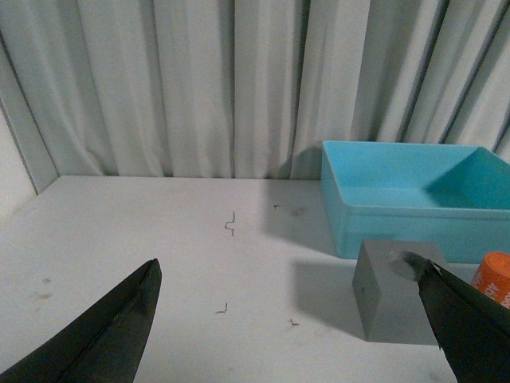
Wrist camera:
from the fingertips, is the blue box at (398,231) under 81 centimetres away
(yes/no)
Yes
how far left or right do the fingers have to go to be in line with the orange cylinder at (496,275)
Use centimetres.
26.1 centimetres to the right
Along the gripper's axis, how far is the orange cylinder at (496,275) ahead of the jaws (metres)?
0.183 metres
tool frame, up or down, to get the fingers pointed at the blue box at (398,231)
Down
